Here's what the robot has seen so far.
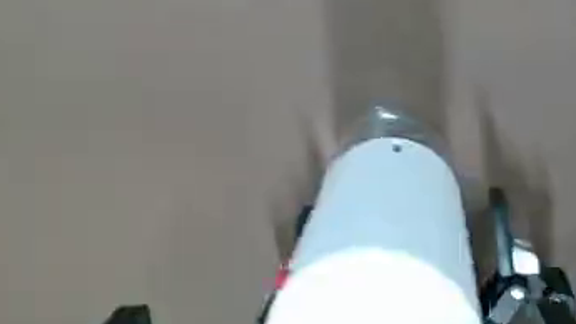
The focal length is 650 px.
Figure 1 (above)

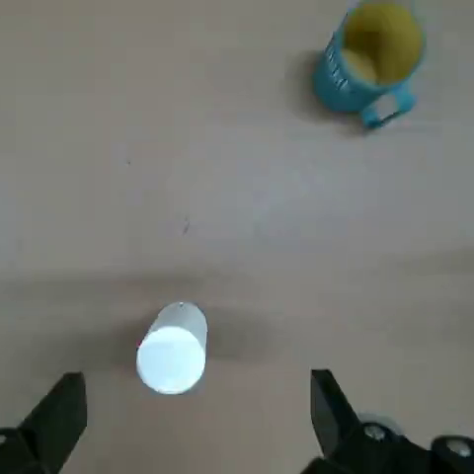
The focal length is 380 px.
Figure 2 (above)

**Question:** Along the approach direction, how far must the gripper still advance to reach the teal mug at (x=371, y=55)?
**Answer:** 11.3 inches

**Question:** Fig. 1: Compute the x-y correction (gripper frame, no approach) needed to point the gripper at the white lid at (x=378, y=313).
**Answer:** Right: 0.3 inches, down: 0.2 inches

